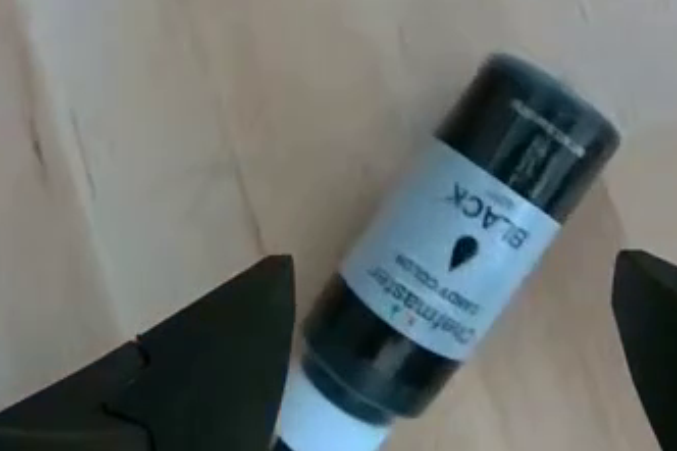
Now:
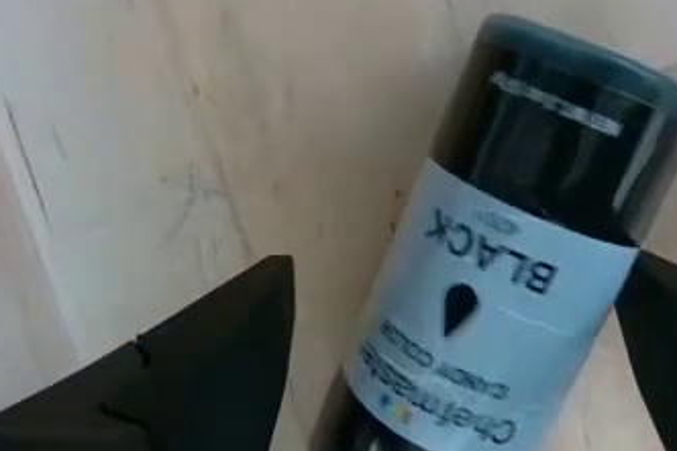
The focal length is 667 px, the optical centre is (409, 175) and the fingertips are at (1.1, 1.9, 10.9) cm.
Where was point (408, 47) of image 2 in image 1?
[370, 67]
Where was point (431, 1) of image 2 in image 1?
[389, 38]
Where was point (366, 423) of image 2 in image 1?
[355, 311]
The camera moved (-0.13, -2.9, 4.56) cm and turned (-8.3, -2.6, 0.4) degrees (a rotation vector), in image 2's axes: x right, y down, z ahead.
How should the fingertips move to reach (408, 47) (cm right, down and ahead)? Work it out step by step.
In image 1: (370, 67)
Lens distortion: small
Without the rotation = (370, 67) rotated by (8.3, 2.6, -0.4) degrees = (398, -35)
Parallax in y = -35 - 47 = -82 px
Pixels from centre = -35 - 175 = -210 px
Depth = (focal length * move down - pixels from centre * move ahead) / parallax = (667 * (-2.9) - (-210) * 4.56) / (-82) = (-1934.3 - (-957.6)) / (-82) = -976.7 / (-82) = 11.9 cm
Right of the camera = (x - centre x) * depth / focal length = (408 - 409) * 11.9 / 667 = 0.0 cm
Down from the camera = (y - centre y) * depth / focal length = (47 - 175) * 11.9 / 667 = -2.3 cm
Offset = (right, down, depth) - fingertips = (0.0, -2.3, 11.9) - (1.1, 1.9, 10.9) = (-1.1, -4.2, 1.0) cm
If I closed now, would that point be between the fingertips? no
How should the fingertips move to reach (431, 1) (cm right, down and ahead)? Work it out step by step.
In image 1: (389, 38)
Lens distortion: small
Without the rotation = (389, 38) rotated by (8.3, 2.6, -0.4) degrees = (418, -66)
Parallax in y = -66 - 1 = -67 px
Pixels from centre = -66 - 175 = -241 px
Depth = (focal length * move down - pixels from centre * move ahead) / parallax = (667 * (-2.9) - (-241) * 4.56) / (-67) = (-1934.3 - (-1098.96)) / (-67) = -835.34 / (-67) = 12.5 cm
Right of the camera = (x - centre x) * depth / focal length = (431 - 409) * 12.5 / 667 = 0.4 cm
Down from the camera = (y - centre y) * depth / focal length = (1 - 175) * 12.5 / 667 = -3.3 cm
Offset = (right, down, depth) - fingertips = (0.4, -3.3, 12.5) - (1.1, 1.9, 10.9) = (-0.7, -5.2, 1.6) cm
If I closed now, would that point be between the fingertips? no
